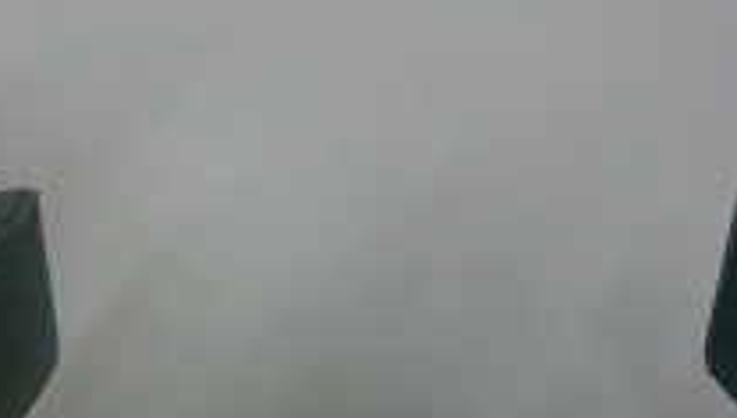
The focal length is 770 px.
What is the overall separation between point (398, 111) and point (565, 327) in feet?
0.197

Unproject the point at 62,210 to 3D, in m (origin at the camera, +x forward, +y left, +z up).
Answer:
(0.158, 0.064, 0.000)

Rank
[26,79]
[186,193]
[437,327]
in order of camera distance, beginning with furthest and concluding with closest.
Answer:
1. [26,79]
2. [186,193]
3. [437,327]

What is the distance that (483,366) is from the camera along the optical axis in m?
0.131

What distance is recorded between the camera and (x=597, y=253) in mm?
143

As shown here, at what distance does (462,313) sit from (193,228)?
0.056 m

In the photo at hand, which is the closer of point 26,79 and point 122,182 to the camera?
point 122,182

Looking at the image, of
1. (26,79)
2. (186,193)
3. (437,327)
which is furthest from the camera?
(26,79)

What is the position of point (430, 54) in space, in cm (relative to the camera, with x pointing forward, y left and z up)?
(17.8, -1.4, 3.5)

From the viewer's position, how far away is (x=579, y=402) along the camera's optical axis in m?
0.127

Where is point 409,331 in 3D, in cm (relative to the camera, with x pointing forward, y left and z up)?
(13.6, -0.7, -2.2)

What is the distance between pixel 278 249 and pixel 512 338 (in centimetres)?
4.7

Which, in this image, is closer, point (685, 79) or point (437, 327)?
point (437, 327)

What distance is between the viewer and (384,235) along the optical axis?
149 millimetres

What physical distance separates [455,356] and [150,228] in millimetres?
66

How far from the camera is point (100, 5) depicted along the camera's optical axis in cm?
19.8

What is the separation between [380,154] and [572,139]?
3.9cm

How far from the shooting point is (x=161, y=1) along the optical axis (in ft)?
0.649

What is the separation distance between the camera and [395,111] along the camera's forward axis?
0.168 metres

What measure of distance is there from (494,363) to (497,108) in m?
0.059

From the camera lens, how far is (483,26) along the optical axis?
182 millimetres

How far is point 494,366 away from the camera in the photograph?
13.1 cm
